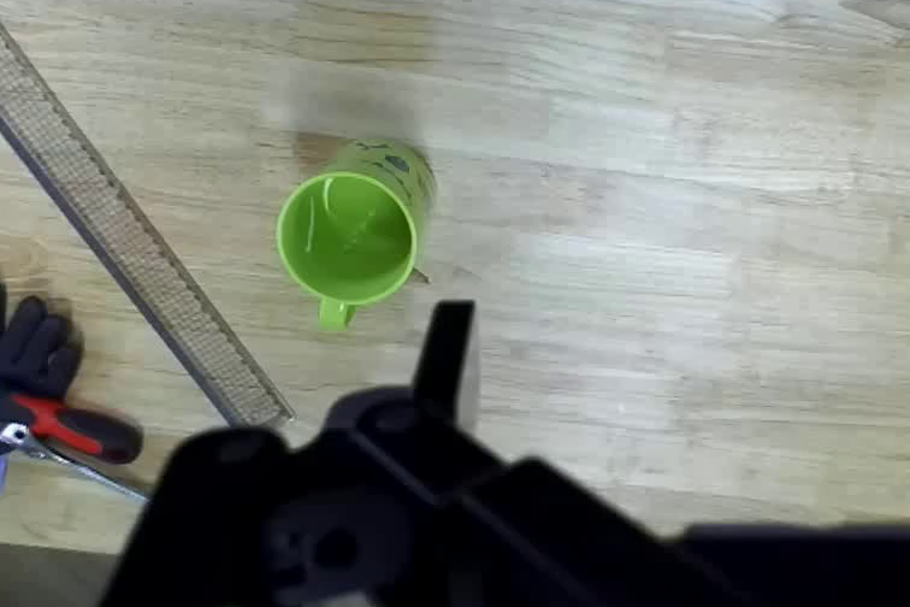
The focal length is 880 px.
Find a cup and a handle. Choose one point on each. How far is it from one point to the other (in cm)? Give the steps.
Cup: at (353, 217), depth ≈ 62.3 cm
Handle: at (96, 434), depth ≈ 66.9 cm
Gap across the image ≈ 26.2 cm
Depth gap = 66.9 - 62.3 = 4.6 cm
Distance = √(gap across the image² + depth gap²) = √(26.2² + 4.6²) = 26.6 cm
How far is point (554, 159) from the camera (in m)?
0.614
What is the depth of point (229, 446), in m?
0.106
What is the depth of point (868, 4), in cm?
57.9
